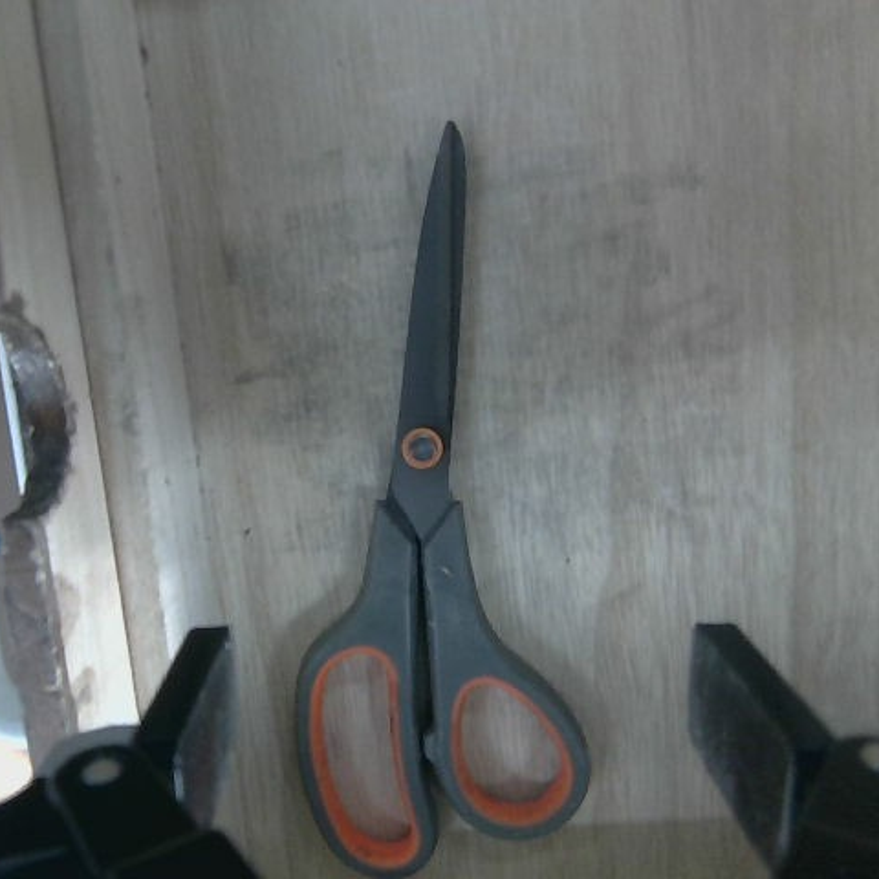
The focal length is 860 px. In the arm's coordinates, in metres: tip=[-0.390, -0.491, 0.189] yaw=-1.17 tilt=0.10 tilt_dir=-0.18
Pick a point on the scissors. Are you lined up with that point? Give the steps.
Scissors: at (425, 605)
Where the gripper would land: (438, 558)
Gap right in the image ≈ -0.003 m
Gap up in the image ≈ -0.013 m
Image right, in the arm's axes = (cos(yaw), sin(yaw)) = (cos(-1.17), sin(-1.17)) = (0.390, -0.921)
Image up, in the arm's axes = (-sin(yaw), cos(yaw)) = (0.921, 0.390)
Move = gap right · image right + gap up · image up = -0.003 · (0.390, -0.921) + (-0.013) · (0.921, 0.390) = (-0.013, -0.002) m
Target = tip + move = (-0.390, -0.491) + (-0.013, -0.002) = (-0.403, -0.493) m
Distance to move = √((-0.013)² + (-0.002)²) = 0.013 m
Lined up (within 0.02 m)? 0.013 < 0.02, so yes
